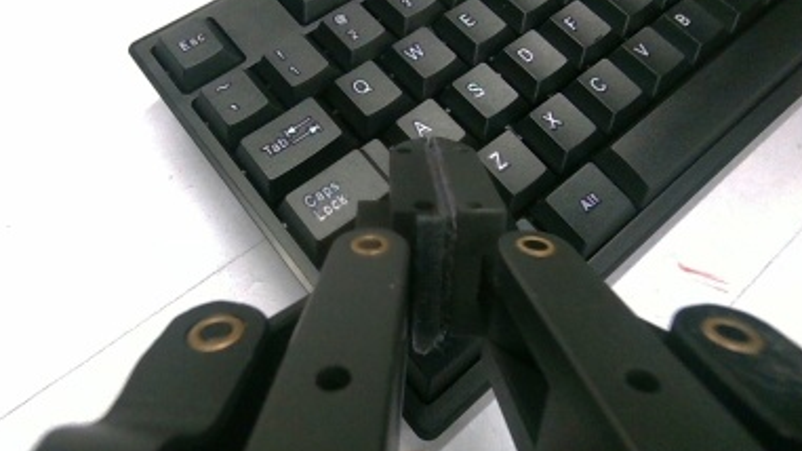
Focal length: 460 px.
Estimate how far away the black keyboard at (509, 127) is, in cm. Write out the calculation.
Actual span ~ 15.6 cm
Endpoints: (184, 127), (763, 127)
Span in the image = 763 - 184 = 579 px
Depth = focal length * actual span / span in the image = 460 * 15.6 / 579 = 12.4 cm
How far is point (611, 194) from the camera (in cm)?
11.0
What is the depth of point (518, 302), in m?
0.064
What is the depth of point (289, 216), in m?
0.106
